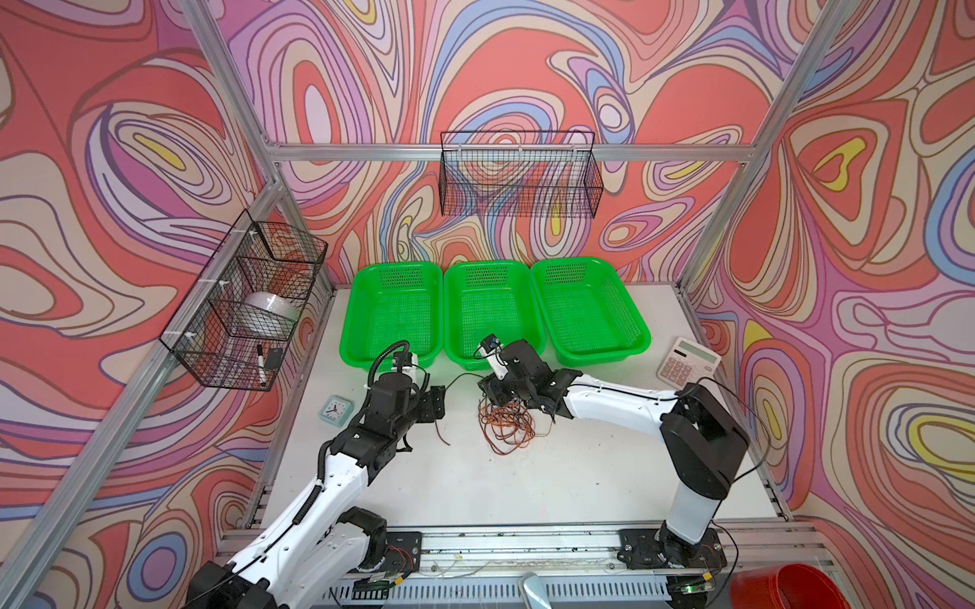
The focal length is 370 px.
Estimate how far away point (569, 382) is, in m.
0.648
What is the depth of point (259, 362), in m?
0.736
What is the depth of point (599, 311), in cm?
116.8
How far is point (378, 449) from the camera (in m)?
0.567
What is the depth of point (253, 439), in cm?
86.9
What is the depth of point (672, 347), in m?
1.058
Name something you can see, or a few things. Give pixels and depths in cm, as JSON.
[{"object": "small green alarm clock", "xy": [335, 410], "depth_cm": 91.9}]
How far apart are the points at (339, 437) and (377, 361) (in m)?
0.129
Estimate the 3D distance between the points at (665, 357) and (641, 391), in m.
0.557
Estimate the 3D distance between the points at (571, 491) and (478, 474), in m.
0.211
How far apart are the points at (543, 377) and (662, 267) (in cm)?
79.1
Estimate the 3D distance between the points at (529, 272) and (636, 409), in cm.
67.2
